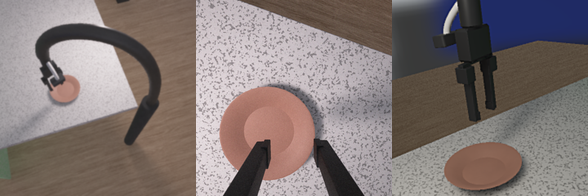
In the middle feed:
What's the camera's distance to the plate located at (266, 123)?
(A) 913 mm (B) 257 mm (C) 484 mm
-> B
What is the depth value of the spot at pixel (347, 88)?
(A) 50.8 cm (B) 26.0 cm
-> B
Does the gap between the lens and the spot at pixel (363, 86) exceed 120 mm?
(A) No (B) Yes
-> B
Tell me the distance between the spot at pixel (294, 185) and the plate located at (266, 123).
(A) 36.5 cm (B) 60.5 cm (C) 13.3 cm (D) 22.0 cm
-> C
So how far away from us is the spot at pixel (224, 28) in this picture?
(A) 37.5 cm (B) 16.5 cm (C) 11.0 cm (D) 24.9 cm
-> D
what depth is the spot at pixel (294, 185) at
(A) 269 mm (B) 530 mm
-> A
